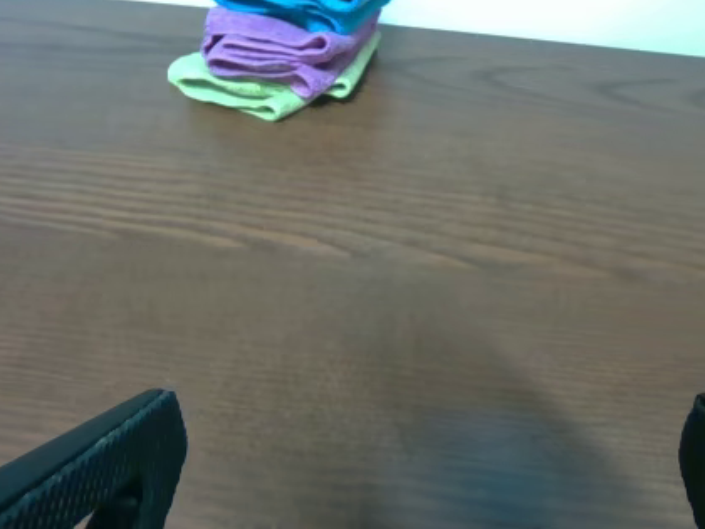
Prompt: The gripper needs to line up with the lime-green cloth at (x=266, y=99); what side-to-side move does that take?
Response: Something like 0.126 m left.

Prompt: Give the fingertip-relative position of the purple cloth at (x=254, y=47), gripper frame.
Response: Move the gripper 0.132 m left, 0.014 m up and 0.357 m forward.

Prompt: How far into the scene is the lime-green cloth at (x=266, y=99), counting from the camera?
Response: It's 0.421 m away.

